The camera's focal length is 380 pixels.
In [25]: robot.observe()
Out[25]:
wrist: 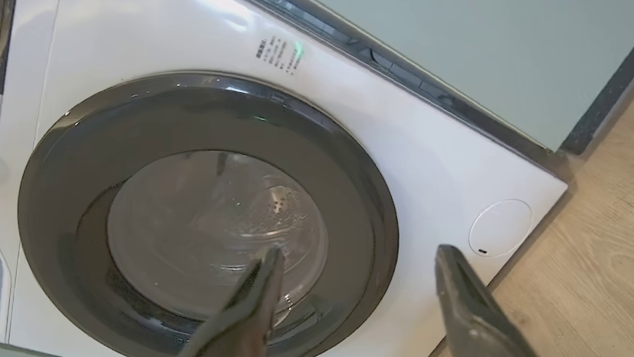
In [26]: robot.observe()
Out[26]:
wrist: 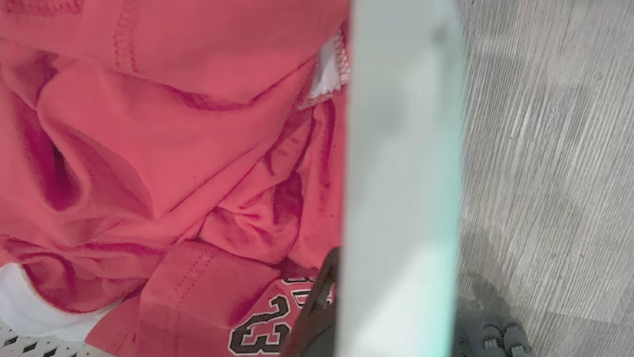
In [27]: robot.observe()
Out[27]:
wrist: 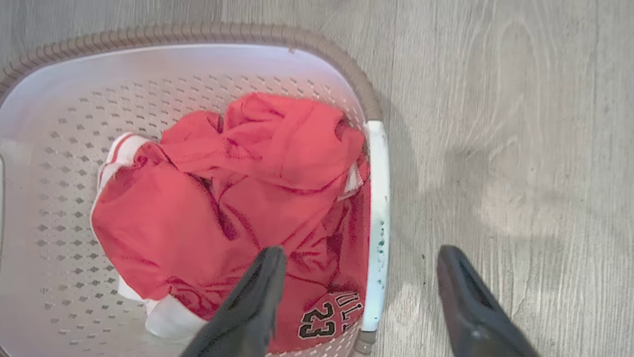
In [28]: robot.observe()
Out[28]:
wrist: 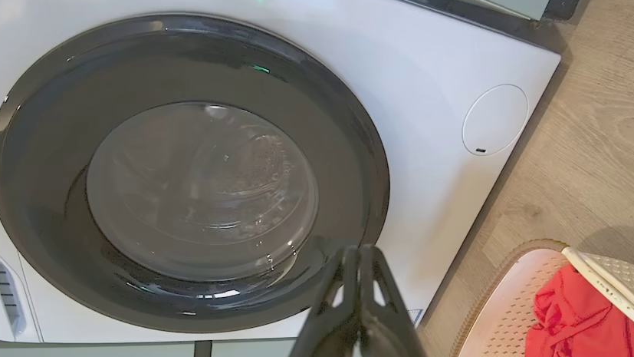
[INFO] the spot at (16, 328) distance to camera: 61.1 cm
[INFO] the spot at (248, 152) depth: 53.1 cm
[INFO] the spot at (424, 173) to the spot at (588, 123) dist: 24.1 cm
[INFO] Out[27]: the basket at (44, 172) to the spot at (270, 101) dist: 19.1 cm
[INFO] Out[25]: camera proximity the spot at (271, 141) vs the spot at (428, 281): the spot at (271, 141)
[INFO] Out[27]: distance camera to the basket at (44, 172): 31.9 cm
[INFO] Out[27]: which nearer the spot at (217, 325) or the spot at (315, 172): the spot at (217, 325)
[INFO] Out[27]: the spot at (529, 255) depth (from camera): 32.0 cm
